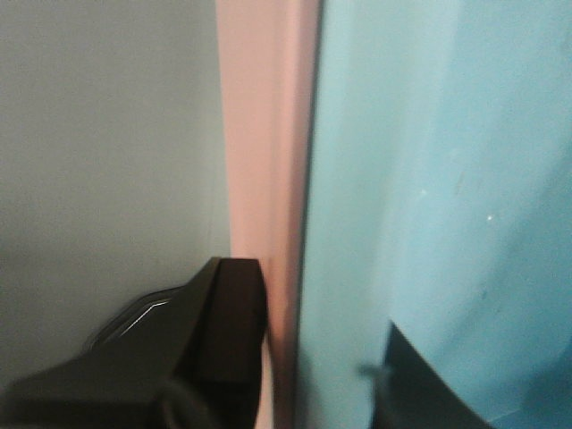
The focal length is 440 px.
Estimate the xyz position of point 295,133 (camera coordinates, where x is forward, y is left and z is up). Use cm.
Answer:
(8.1, -0.4, 1.1)

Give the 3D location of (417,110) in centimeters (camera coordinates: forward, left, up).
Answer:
(5.6, -1.8, 1.1)

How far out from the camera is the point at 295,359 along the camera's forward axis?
0.311 feet

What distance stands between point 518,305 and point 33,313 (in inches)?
42.25

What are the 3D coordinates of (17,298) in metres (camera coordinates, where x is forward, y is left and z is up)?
(1.006, 0.580, -0.233)

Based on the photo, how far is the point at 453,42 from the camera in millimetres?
175

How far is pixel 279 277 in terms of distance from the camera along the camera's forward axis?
0.315 ft

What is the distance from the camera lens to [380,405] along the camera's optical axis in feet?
0.215

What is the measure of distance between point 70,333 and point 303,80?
1.160 m

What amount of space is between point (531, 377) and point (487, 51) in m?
0.195

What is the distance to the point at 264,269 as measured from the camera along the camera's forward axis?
10.6cm

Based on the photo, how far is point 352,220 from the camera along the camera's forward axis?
0.069 metres

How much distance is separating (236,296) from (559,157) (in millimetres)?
182

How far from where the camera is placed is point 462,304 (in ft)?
0.708

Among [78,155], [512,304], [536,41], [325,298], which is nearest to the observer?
[325,298]

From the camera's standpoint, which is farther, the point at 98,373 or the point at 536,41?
the point at 536,41

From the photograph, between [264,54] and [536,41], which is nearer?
[264,54]

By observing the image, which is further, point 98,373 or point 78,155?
point 78,155

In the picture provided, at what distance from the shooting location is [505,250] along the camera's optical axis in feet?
0.704

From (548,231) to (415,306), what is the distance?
0.079m

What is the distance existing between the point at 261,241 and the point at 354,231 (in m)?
0.044

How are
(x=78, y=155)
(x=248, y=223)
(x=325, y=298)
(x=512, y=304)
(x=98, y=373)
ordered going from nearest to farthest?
(x=98, y=373) → (x=325, y=298) → (x=248, y=223) → (x=512, y=304) → (x=78, y=155)

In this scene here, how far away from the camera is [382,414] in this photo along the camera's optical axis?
0.064m
